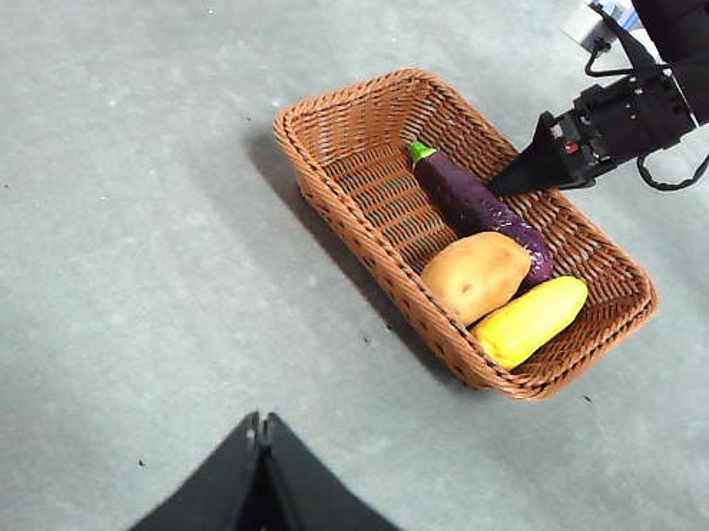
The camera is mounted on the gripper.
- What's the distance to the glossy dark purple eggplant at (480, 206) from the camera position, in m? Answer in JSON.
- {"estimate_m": 0.532}
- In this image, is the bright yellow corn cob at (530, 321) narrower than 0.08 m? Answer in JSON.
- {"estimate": true}
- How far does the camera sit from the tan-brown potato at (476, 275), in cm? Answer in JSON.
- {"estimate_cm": 47.1}
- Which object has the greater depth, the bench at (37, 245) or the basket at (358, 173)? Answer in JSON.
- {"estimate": "basket"}
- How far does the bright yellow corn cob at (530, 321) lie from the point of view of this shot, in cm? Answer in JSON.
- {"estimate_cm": 46.0}
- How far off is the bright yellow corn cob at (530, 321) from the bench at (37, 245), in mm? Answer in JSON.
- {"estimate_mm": 356}
